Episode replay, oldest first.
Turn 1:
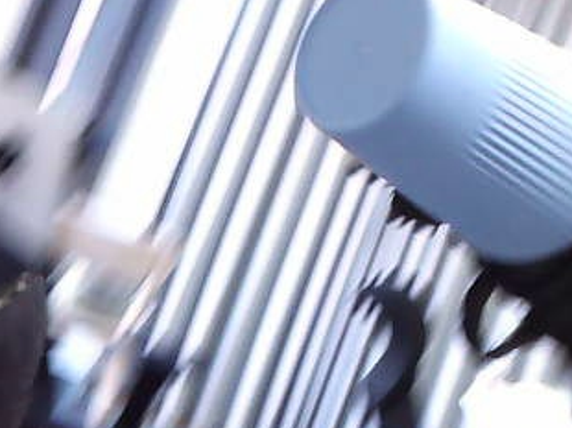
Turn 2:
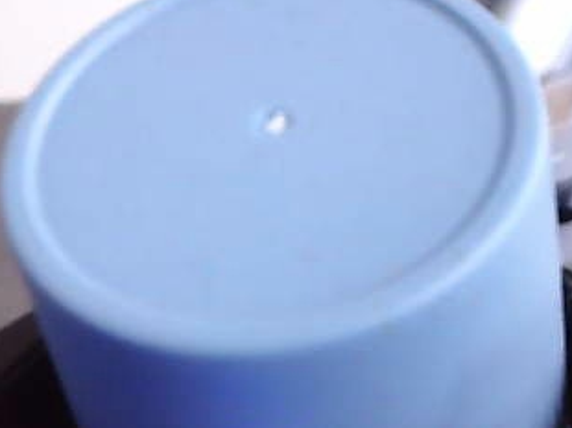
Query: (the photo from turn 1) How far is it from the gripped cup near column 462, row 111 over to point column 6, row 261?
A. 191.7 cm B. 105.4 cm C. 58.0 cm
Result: B
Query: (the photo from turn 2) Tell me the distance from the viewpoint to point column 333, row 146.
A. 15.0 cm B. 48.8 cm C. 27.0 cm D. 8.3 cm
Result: D
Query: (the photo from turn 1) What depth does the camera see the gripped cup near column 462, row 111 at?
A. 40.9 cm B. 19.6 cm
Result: A
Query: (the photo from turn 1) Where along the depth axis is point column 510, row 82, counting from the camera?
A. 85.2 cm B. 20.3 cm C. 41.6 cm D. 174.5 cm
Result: C
